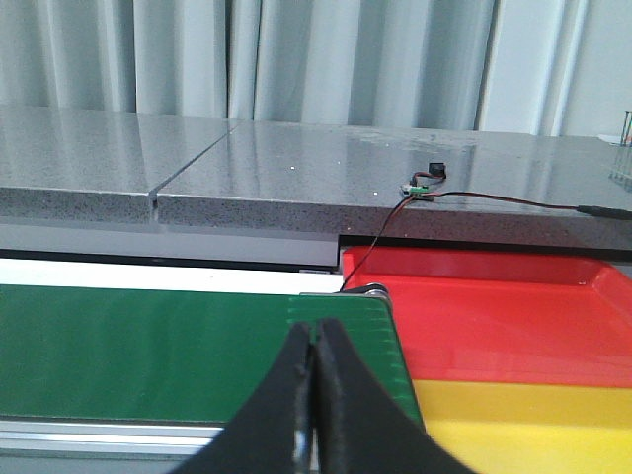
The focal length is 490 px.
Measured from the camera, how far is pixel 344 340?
0.10 m

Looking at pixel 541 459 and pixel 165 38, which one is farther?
pixel 165 38

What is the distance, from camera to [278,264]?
2.022ft

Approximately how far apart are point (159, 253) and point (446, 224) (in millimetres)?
354

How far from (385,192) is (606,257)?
10.93 inches

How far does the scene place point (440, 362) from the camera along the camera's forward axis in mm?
445

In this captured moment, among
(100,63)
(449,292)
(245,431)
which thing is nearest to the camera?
(245,431)

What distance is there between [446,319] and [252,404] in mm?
469

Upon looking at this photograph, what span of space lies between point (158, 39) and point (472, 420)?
1.12m

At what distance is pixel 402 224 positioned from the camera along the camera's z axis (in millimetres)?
574

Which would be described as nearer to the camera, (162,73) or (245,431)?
(245,431)

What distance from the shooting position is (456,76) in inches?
47.25

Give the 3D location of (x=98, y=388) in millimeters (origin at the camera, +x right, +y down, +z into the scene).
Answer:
(-129, 98, 295)

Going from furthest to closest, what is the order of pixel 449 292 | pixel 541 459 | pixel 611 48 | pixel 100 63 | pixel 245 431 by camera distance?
1. pixel 100 63
2. pixel 611 48
3. pixel 449 292
4. pixel 541 459
5. pixel 245 431

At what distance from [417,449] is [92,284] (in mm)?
565

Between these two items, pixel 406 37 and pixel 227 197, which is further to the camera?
pixel 406 37

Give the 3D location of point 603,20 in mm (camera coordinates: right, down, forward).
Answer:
(661, -467, 1113)

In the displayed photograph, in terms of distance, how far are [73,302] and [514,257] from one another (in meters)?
0.48

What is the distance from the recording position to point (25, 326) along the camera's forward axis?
1.158 feet

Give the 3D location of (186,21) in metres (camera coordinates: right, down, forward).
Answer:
(-0.298, -0.480, 1.151)

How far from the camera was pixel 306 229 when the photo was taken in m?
0.58

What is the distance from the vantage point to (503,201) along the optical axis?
0.60 metres

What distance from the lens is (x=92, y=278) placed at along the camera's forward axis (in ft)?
1.89
